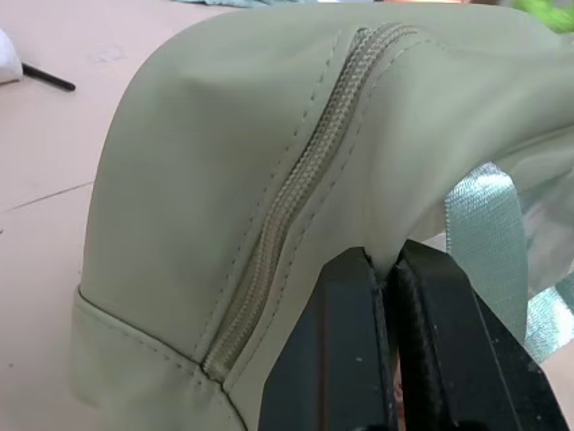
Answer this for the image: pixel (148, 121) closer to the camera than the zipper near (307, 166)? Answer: No
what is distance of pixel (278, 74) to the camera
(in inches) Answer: About 4.7 in
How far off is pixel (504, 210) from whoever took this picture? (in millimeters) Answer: About 113 mm
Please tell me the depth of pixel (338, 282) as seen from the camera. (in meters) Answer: About 0.078 m
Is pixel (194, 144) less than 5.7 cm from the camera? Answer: No
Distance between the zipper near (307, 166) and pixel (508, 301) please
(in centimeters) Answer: About 5.7 cm
